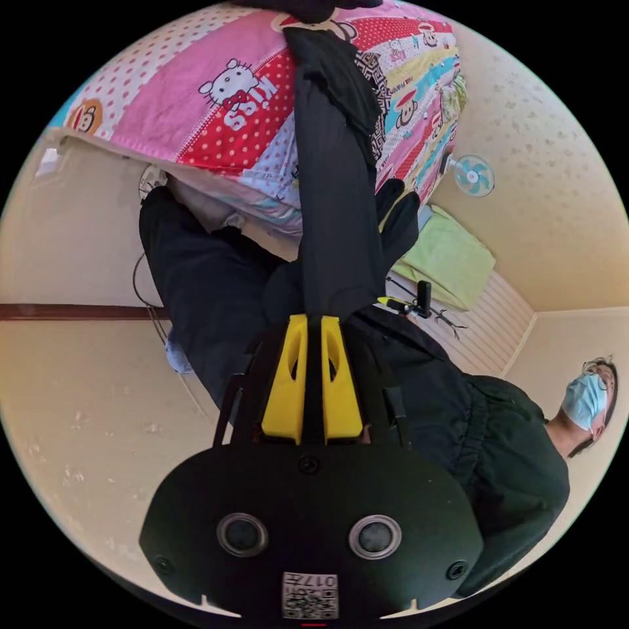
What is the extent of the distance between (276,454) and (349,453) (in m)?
0.023

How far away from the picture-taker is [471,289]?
1715mm

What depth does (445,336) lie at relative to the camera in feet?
6.794

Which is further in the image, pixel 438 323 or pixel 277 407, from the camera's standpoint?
pixel 438 323

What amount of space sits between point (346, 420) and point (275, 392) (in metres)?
0.031

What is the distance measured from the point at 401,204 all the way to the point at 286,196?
471mm

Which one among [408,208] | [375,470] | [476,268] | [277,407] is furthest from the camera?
[476,268]

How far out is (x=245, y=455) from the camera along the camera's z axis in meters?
0.047

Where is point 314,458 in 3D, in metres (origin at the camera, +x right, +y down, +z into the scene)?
(-0.001, 0.043, 0.048)

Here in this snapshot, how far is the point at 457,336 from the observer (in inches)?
79.12

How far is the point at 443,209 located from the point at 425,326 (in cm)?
148.6

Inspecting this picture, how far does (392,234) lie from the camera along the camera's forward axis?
1.943 ft

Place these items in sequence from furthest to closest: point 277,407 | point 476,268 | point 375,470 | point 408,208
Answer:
point 476,268, point 408,208, point 277,407, point 375,470

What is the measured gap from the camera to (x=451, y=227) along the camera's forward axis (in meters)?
1.683

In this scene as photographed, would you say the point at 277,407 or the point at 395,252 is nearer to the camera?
the point at 277,407

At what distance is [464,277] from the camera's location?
1725 millimetres

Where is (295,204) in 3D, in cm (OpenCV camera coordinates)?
(-4.4, -23.1, 32.4)

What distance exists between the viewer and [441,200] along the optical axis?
156.7 cm

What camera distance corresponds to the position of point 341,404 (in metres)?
0.070

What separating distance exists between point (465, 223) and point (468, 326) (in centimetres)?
129.8

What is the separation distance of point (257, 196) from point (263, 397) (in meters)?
0.338

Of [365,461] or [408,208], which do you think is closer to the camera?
[365,461]

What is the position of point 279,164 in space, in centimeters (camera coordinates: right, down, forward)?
(-6.5, -25.9, 23.9)
